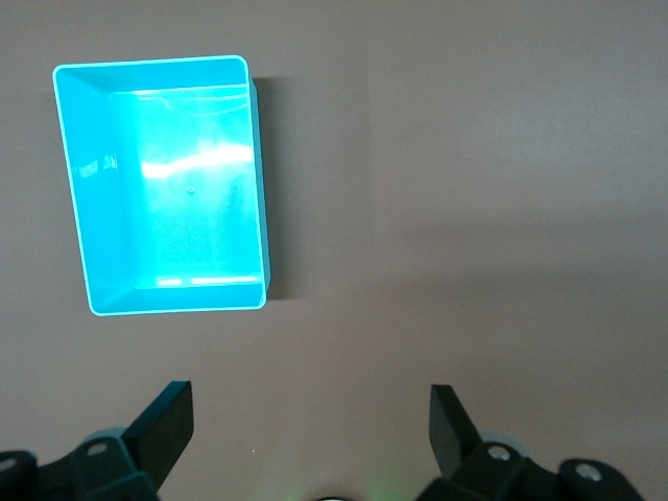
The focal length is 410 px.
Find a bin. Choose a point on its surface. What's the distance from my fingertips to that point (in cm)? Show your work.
Where the fingertips would meet: at (311, 407), depth ≈ 16.4 cm
Bin: at (104, 187), depth ≈ 59.2 cm
Forward = object depth − fingertip depth = 59.2 − 16.4 = 42.8 cm
Right of the fingertips ≈ -33.2 cm
Down from the fingertips ≈ -16.2 cm
Total distance = √(forward² + right² + down²) = √(42.8² + (-33.2)² + (-16.2)²) = 56.5 cm
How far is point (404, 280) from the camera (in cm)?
63.8
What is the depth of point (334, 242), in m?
0.63
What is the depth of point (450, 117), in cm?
59.8
